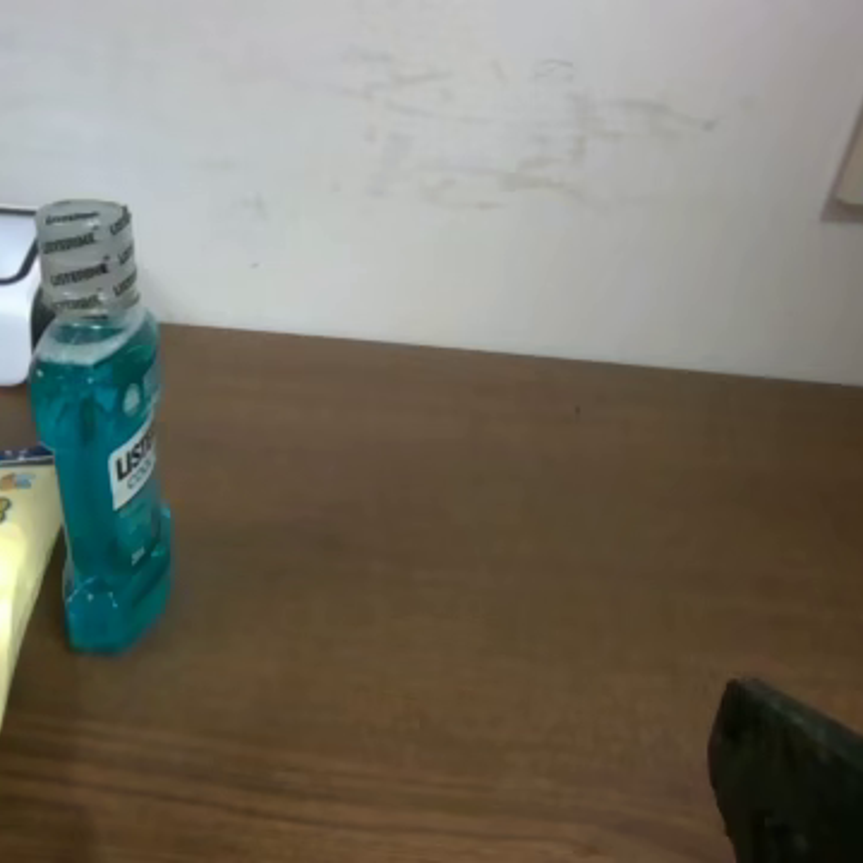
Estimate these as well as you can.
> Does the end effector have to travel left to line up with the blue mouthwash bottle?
Yes.
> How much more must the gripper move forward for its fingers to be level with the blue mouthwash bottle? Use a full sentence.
Measured along the approach axis, the fingertips are short of the blue mouthwash bottle by 17.8cm.
